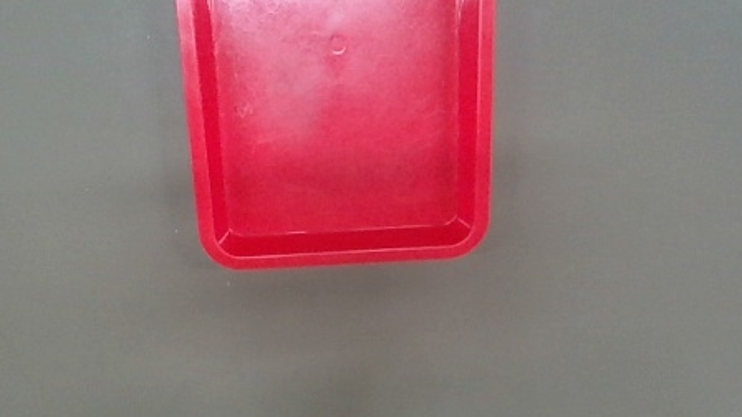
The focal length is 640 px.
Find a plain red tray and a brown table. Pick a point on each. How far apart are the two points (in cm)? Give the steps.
Plain red tray: pixel (342, 67), depth ~ 57.0 cm
Brown table: pixel (663, 158), depth ~ 60.7 cm
Difference across the image ~ 31.6 cm
Depth difference = 60.7 - 57.0 = 3.7 cm
Total distance = sqrt(difference across the image**2 + depth difference**2) = sqrt(31.6**2 + 3.7**2) = 31.8 cm
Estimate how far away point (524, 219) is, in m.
0.62
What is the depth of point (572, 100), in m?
0.59
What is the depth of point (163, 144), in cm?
58.1
